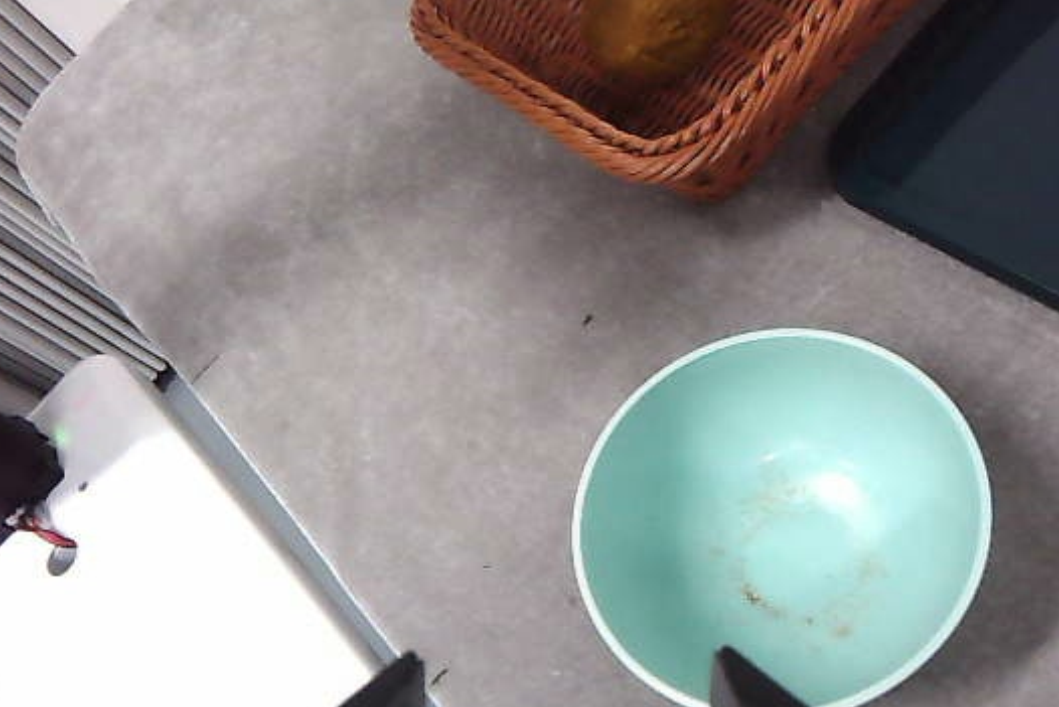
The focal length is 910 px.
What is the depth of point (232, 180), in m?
0.52
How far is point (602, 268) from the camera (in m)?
0.39
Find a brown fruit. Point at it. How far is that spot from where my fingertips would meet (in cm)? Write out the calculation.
Where the fingertips would meet: at (570, 681), depth ≈ 12.3 cm
Brown fruit: at (653, 23), depth ≈ 36.8 cm
Forward = object depth - fingertip depth = 36.8 - 12.3 = 24.5 cm
Right of the fingertips ≈ 3.5 cm
Down from the fingertips ≈ -20.7 cm
Total distance = √(forward² + right² + down²) = √(24.5² + 3.5² + (-20.7)²) = 32.3 cm
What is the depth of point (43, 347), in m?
1.51
